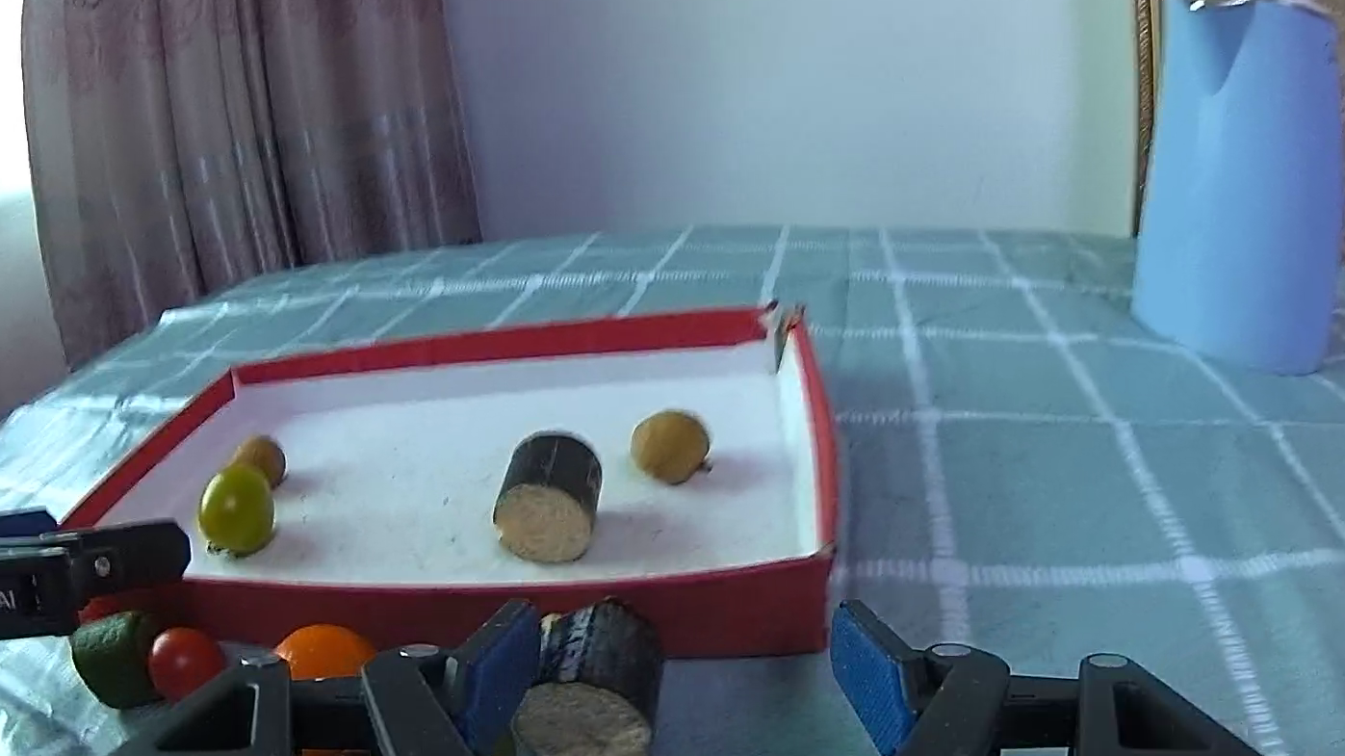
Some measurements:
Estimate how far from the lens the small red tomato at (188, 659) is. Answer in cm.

17.9 cm or so.

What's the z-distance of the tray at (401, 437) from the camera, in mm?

330 mm.

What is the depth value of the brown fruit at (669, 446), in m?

Around 0.265 m.

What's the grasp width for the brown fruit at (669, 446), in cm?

2.9 cm or so.

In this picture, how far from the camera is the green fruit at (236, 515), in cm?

The depth is 24.2 cm.

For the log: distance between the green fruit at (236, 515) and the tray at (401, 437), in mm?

It comes to 101 mm.

